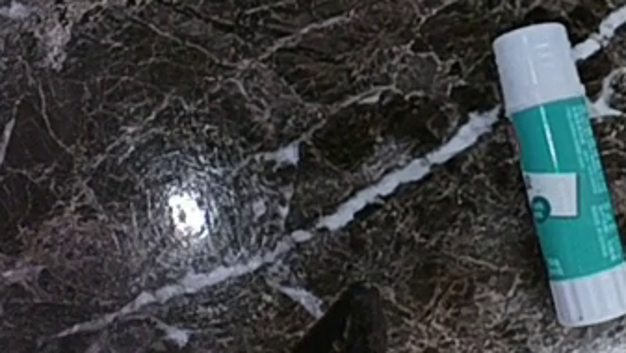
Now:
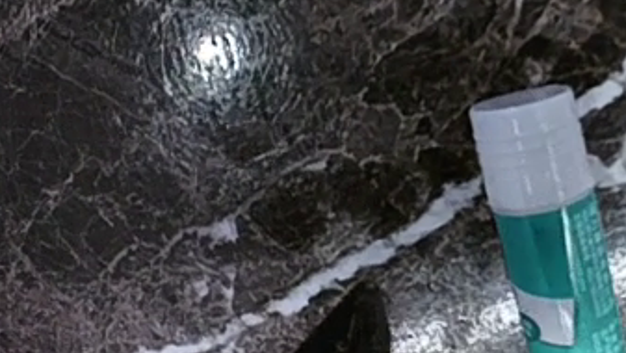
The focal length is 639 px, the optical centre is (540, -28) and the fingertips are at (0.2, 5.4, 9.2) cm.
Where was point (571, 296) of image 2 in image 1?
[573, 171]
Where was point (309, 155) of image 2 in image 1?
[365, 90]
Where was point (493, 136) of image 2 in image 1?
[510, 51]
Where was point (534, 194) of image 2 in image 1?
[543, 89]
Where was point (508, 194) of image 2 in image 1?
[523, 91]
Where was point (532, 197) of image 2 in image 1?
[541, 92]
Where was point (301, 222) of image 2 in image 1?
[354, 145]
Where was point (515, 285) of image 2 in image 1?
[528, 175]
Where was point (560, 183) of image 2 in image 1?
[562, 82]
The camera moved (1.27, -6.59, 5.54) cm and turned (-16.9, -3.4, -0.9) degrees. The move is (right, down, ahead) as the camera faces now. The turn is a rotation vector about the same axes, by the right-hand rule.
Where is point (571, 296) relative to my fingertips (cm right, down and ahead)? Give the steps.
In image 1: (573, 171)
Lens distortion: noticeable, but triangulation still works here
Corrected for the turn = (573, 171) rotated by (16.9, 3.4, 0.9) degrees = (608, -22)
Parallax in y = -22 - 296 = -318 px
Pixels from centre = -22 - (-28) = 6 px
Depth = (focal length * move down - pixels from centre * move ahead) / parallax = (639 * (-6.59) - 6 * 5.54) / (-318) = (-4211.01 - 33.24) / (-318) = -4244.25 / (-318) = 13.3 cm
Right of the camera: about 0.7 cm
Down from the camera: about 7.4 cm
Offset = (right, down, depth) - fingertips = (0.7, 7.4, 13.3) - (0.2, 5.4, 9.2) = (0.5, 2.0, 4.1) cm
Between the fingers? no
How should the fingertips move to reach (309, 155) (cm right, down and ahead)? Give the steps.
In image 1: (365, 90)
Lens distortion: noticeable, but triangulation still works here
Corrected for the turn = (365, 90) rotated by (16.9, 3.4, 0.9) degrees = (407, -103)
Parallax in y = -103 - 155 = -258 px
Pixels from centre = -103 - (-28) = -75 px
Depth = (focal length * move down - pixels from centre * move ahead) / parallax = (639 * (-6.59) - (-75) * 5.54) / (-258) = (-4211.01 - (-415.5)) / (-258) = -3795.51 / (-258) = 14.7 cm
Right of the camera: about -5.7 cm
Down from the camera: about 4.5 cm
Offset = (right, down, depth) - fingertips = (-5.7, 4.5, 14.7) - (0.2, 5.4, 9.2) = (-5.9, -0.9, 5.5) cm
Between the fingers? no
